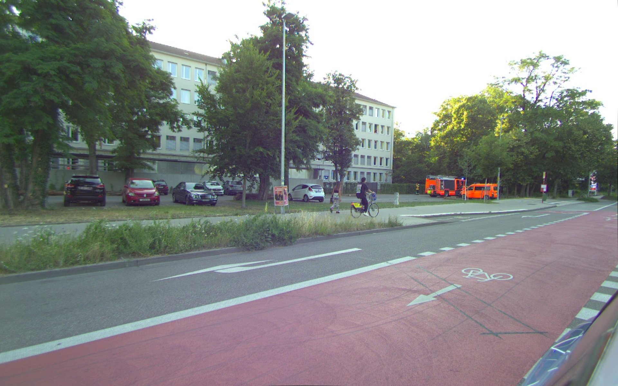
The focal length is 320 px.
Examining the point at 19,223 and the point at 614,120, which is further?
the point at 614,120

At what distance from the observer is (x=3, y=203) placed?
12.9 metres

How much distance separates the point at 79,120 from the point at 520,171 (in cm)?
5471

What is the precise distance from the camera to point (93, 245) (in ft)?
20.0

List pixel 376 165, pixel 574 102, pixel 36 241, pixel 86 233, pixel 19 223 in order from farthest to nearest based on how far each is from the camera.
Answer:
1. pixel 376 165
2. pixel 574 102
3. pixel 19 223
4. pixel 86 233
5. pixel 36 241

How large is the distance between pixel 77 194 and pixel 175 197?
238 inches

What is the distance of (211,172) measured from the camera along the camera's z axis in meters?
18.1

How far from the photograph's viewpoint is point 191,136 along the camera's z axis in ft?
147

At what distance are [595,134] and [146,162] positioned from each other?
187 feet

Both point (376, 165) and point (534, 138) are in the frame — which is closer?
point (534, 138)

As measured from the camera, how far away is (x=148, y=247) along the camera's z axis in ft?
23.2

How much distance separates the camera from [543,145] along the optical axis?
148 ft

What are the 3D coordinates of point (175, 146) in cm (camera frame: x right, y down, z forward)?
(-1768, -570, 4381)

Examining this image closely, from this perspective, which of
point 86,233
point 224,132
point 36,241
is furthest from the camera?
point 224,132

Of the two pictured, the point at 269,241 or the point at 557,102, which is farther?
the point at 557,102

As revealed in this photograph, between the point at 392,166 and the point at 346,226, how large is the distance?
60422 millimetres

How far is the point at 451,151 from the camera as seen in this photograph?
61268 millimetres

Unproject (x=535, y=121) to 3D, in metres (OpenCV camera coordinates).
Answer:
(32.95, -9.34, 45.74)

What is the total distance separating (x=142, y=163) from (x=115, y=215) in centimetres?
2247

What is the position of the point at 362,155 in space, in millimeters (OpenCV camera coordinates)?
(11523, -6406, 63533)

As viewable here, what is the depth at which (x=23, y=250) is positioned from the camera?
19.0 feet

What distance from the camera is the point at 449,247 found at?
832 cm

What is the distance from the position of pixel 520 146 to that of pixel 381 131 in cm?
2571
